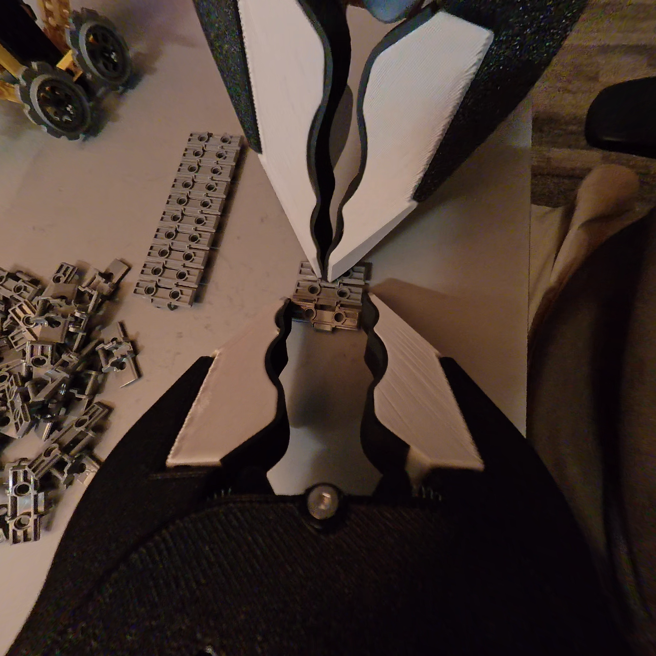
depth of the pale tabletop at (89, 220)
Answer: 7 inches
what's the real distance the spot at pixel (530, 50) to the pale tabletop at (89, 220)
Answer: 9 inches
The spot at pixel (123, 82) is how far from the camera?
Answer: 8 inches
Okay, the spot at pixel (558, 237) versus the short grey track segment at (330, 300): which one's closer to the camera?
Answer: the short grey track segment at (330, 300)
